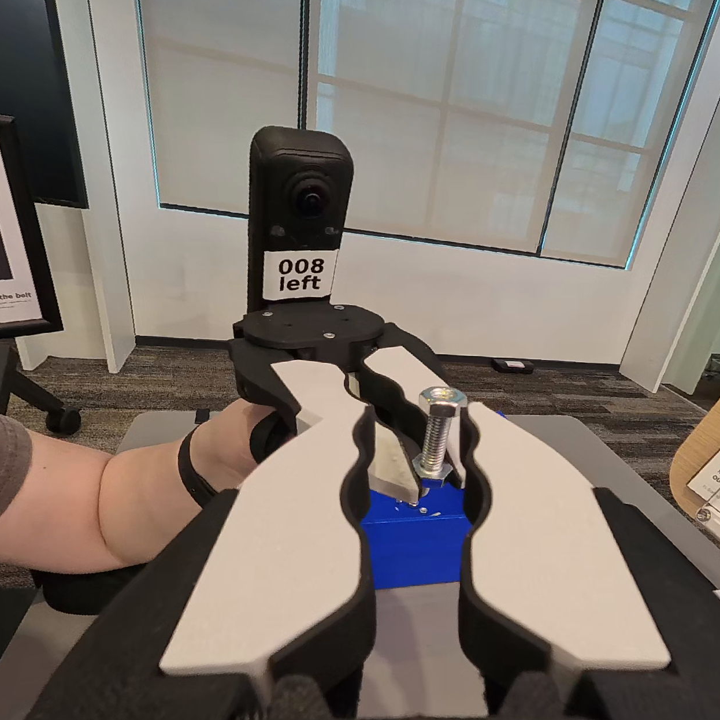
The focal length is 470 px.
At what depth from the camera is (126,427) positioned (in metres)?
2.072

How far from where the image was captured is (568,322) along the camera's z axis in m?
3.254

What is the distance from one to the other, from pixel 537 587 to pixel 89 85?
112.19 inches

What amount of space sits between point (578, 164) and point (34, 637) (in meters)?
3.378

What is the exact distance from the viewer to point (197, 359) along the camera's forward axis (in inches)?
110.95

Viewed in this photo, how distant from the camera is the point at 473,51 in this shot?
2710 mm

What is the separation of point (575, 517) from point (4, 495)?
1.403ft

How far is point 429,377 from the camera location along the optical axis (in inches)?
8.20

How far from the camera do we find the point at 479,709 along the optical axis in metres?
0.326

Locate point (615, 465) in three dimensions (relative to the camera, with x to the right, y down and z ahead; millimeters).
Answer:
(421, 174, 694)

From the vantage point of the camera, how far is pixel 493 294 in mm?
3122

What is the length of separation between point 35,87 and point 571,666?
1490 mm

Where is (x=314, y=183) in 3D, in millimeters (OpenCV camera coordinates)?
(-18, -76, 230)

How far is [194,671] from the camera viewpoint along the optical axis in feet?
0.197

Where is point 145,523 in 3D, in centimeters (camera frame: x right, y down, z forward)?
(-17.3, 13.9, 39.4)

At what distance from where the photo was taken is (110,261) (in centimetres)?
250.6
